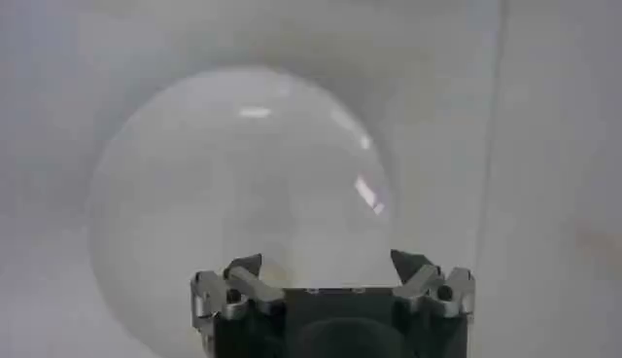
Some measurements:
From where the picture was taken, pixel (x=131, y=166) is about 298 millimetres away.
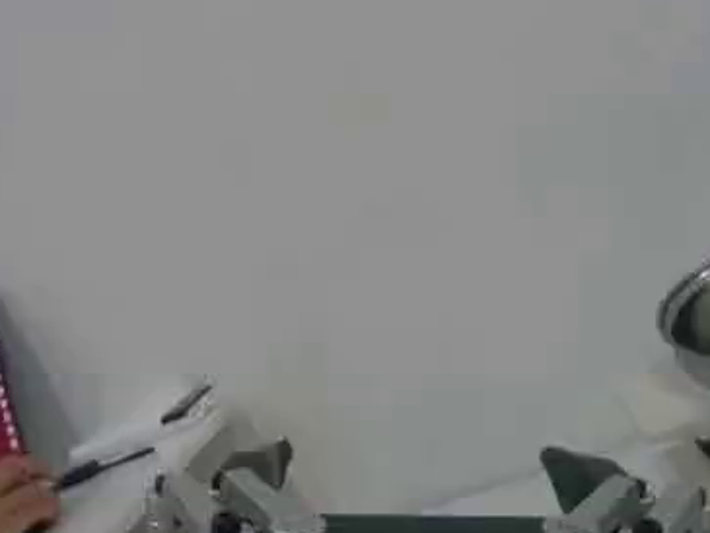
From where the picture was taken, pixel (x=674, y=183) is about 634 millimetres away.
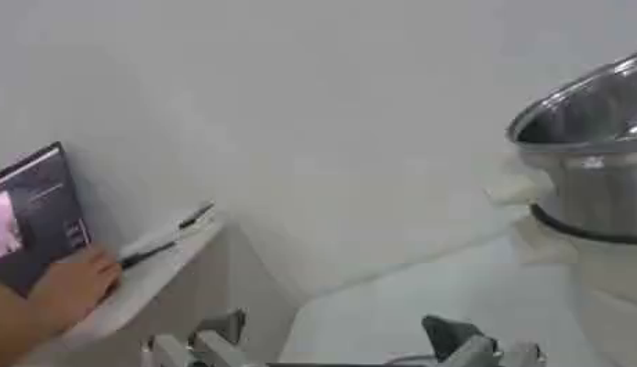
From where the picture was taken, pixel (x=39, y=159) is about 845 millimetres away.
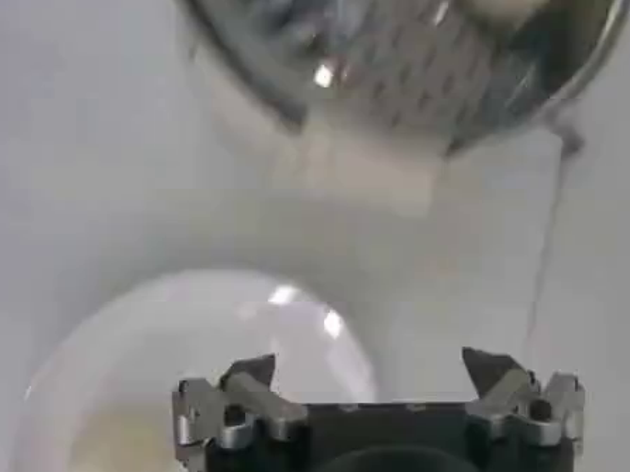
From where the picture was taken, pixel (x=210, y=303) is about 411 millimetres away.
